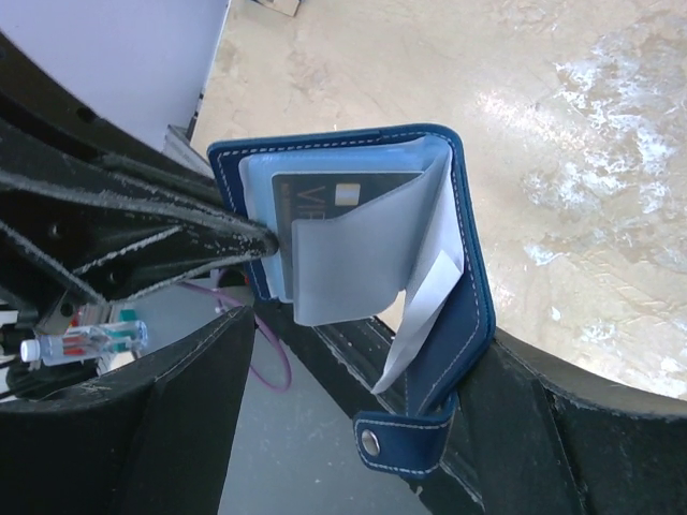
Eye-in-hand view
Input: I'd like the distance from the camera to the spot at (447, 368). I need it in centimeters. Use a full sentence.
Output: The distance from the camera to the spot at (447, 368) is 13 centimeters.
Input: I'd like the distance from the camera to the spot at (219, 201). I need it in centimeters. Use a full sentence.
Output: The distance from the camera to the spot at (219, 201) is 16 centimeters.
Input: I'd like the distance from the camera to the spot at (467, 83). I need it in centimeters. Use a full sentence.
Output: The distance from the camera to the spot at (467, 83) is 36 centimeters.
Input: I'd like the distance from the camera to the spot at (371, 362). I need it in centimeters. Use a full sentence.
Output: The distance from the camera to the spot at (371, 362) is 44 centimeters.
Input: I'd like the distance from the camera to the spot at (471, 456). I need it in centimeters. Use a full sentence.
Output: The distance from the camera to the spot at (471, 456) is 37 centimeters.
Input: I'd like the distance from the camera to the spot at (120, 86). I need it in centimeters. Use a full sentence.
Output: The distance from the camera to the spot at (120, 86) is 60 centimeters.
